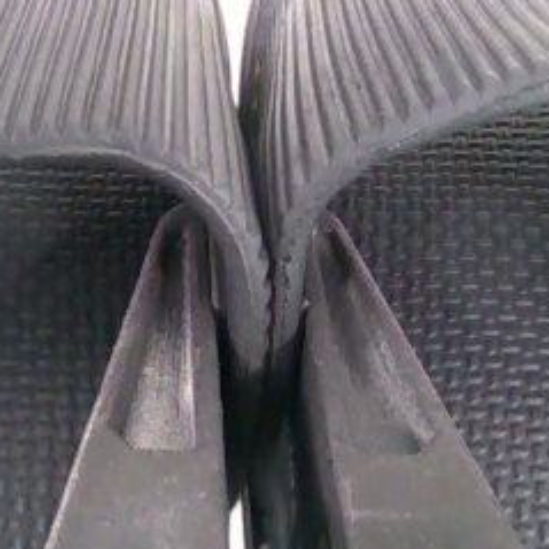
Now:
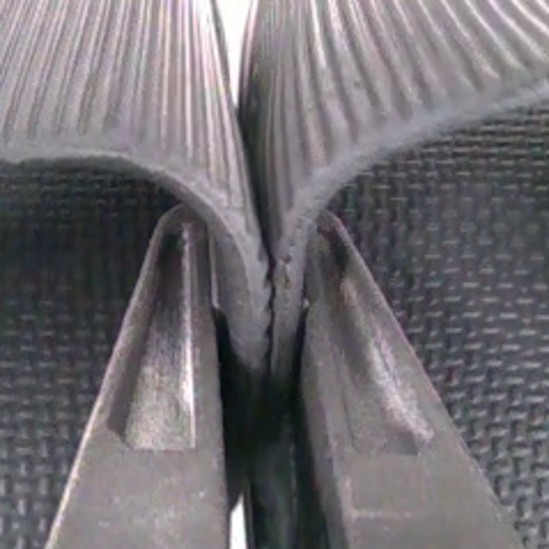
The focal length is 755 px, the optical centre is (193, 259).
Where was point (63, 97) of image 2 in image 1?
moved
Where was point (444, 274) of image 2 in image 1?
moved
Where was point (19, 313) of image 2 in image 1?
moved
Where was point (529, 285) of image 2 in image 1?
moved
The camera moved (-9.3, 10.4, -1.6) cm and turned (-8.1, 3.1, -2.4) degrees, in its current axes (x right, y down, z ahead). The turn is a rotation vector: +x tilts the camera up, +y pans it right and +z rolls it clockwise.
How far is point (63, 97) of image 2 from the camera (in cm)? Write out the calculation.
Match in image 1: it moved, so can't triangulate
Depth by eye ≈ 7.6 cm
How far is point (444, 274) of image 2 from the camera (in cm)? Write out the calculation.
Match in image 1: it moved, so can't triangulate
Depth by eye ≈ 12.1 cm
